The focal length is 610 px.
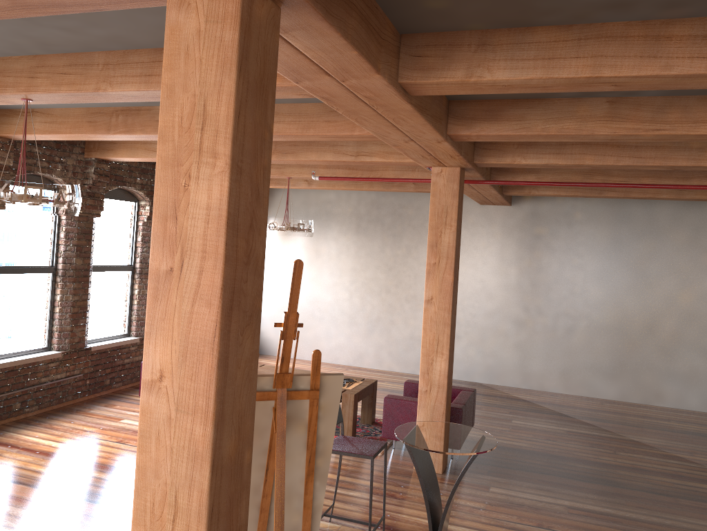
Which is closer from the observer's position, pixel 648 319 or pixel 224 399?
pixel 224 399

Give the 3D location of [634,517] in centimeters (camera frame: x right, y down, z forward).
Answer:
(247, 246, 537)

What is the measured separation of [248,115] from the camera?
2083 mm

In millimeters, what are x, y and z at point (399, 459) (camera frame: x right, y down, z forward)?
(486, 2350, 6476)

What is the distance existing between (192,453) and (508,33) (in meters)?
2.49

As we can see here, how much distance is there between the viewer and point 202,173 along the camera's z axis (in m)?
2.02

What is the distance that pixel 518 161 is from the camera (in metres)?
5.97

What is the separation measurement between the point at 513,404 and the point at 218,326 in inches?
317

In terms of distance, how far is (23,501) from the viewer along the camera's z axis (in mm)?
4934

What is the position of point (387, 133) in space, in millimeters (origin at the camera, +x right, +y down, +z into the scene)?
(257, -781, 4595)

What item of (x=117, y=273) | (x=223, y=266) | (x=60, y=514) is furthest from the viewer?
(x=117, y=273)

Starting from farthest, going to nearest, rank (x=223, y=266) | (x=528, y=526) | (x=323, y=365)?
(x=323, y=365) > (x=528, y=526) > (x=223, y=266)

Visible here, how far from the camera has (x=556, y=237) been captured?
10.3 m

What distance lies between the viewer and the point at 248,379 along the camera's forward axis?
85.8 inches

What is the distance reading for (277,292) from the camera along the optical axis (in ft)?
39.1

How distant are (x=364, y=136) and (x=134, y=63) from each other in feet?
6.18

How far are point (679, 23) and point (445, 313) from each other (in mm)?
3760

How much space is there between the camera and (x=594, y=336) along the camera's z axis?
10028mm

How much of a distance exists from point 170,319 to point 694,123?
3776 millimetres

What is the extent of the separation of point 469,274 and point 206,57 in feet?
30.0

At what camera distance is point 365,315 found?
11327 millimetres

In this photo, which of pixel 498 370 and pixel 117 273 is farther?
pixel 498 370

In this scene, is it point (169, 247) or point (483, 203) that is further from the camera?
point (483, 203)
